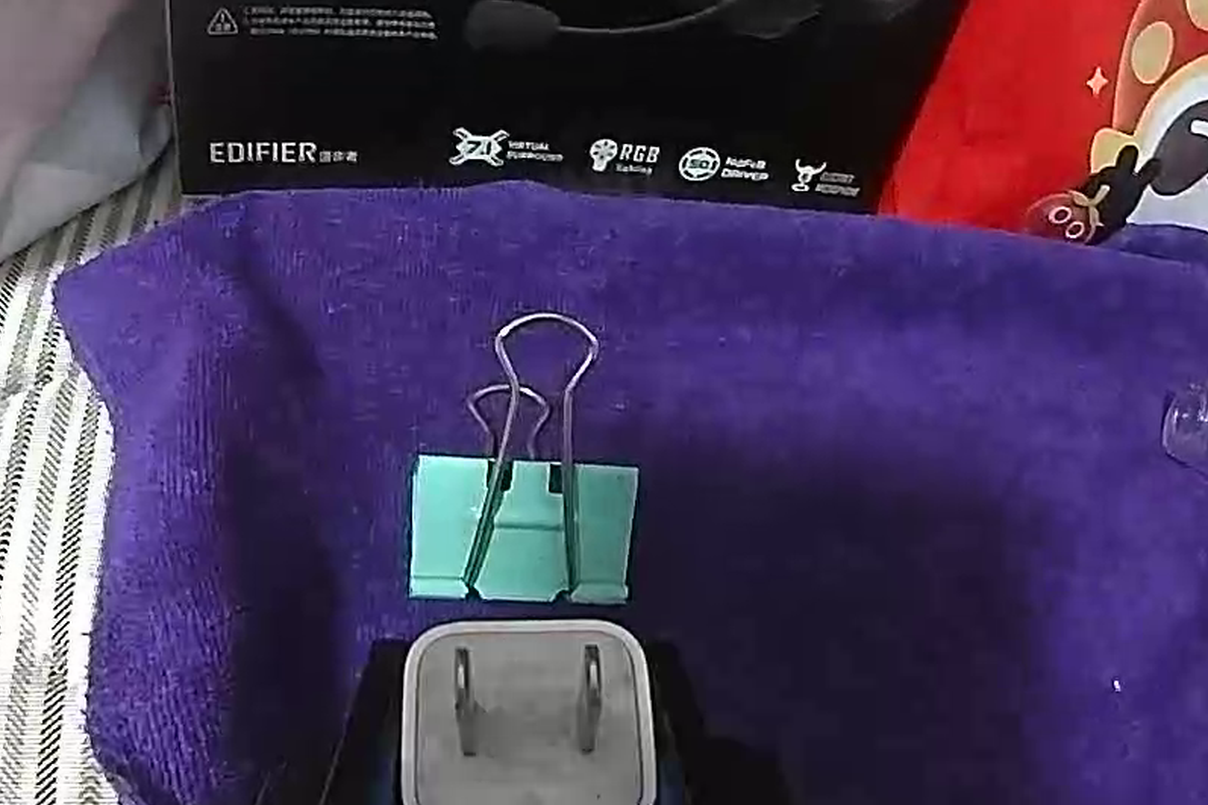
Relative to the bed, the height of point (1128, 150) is 6.5cm.
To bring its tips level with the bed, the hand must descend 3.9cm.
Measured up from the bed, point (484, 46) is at 5.2cm.
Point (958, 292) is 2.7cm above the bed.
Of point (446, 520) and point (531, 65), point (446, 520) is lower.
